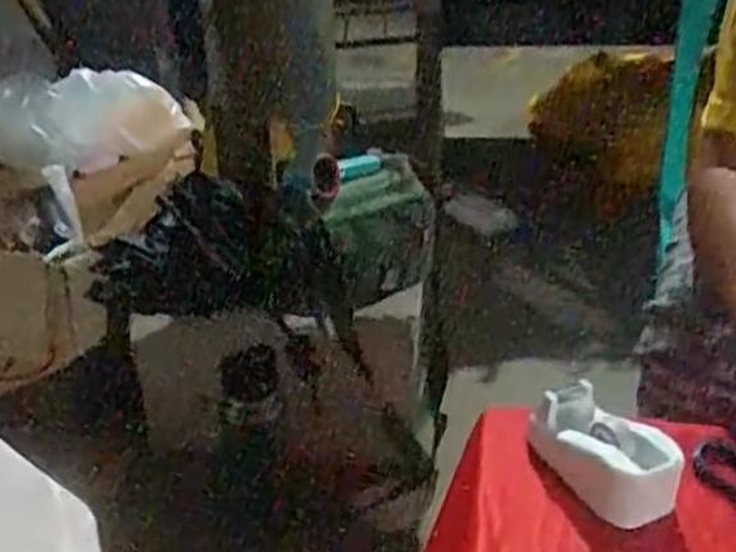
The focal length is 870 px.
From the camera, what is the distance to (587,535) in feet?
1.732

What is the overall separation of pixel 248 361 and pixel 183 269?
0.152 meters

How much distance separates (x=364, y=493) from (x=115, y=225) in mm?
509

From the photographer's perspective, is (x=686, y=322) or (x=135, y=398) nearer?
(x=686, y=322)

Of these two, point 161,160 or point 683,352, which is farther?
point 161,160

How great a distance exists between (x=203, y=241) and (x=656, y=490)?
2.452 ft

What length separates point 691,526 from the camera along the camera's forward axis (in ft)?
1.734

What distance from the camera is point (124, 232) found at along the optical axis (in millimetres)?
1198

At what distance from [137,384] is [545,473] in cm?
79.8

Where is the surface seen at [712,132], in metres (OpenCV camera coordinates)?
(0.275, -0.115, 0.705)

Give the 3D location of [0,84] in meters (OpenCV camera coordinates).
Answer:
(-0.580, -0.302, 1.358)

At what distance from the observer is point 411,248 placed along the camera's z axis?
3.628 ft

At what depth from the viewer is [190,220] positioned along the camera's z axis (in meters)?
1.141

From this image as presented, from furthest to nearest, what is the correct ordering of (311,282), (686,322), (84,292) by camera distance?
(84,292), (311,282), (686,322)

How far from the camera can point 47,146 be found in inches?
52.48

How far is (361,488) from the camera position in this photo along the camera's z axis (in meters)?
1.165

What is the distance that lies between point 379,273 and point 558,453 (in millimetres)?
615

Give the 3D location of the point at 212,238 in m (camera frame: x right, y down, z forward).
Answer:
(-0.204, -0.049, 1.137)

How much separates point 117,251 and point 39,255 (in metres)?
0.155

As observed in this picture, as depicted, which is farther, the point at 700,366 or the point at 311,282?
the point at 311,282

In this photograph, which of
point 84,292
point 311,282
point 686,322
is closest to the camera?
point 686,322

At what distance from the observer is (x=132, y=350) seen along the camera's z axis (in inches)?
48.24

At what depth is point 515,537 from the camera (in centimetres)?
52.9
